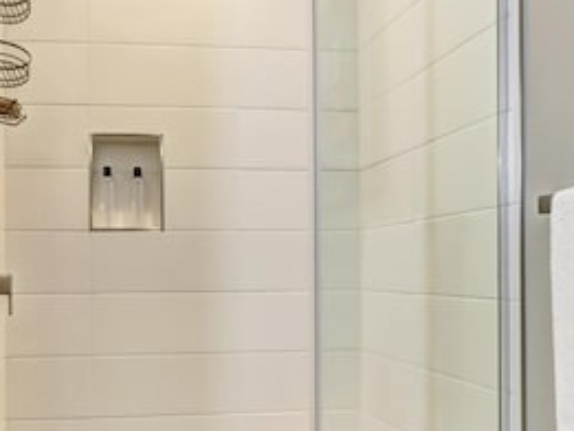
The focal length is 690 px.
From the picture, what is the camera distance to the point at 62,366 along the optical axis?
2.18 m

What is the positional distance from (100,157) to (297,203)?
0.69 m

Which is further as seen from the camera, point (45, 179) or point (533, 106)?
point (45, 179)

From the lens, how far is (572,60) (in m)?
1.42

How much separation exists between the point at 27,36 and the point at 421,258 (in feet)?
4.87

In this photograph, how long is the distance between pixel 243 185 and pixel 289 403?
0.76 m

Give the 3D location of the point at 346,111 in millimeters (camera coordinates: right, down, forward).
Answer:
(121, -224, 1543)

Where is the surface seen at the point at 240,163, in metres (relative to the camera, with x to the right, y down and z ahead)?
(-0.17, -0.17, 2.37)

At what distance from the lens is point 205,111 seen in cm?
236

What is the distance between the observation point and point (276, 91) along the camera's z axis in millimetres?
2413

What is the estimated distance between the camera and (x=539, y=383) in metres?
1.45

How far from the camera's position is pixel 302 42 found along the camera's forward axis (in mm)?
2441

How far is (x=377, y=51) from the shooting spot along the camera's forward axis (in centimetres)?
157

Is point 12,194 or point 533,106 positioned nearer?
point 533,106

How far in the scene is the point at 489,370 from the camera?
60.0 inches

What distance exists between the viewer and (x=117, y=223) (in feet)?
7.45

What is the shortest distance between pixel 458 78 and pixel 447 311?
0.51m

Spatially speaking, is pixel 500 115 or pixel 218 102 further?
pixel 218 102

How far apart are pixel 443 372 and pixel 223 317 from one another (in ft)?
3.13

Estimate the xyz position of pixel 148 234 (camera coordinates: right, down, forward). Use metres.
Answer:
(-0.47, 0.06, 2.30)

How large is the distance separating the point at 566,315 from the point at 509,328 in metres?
0.31
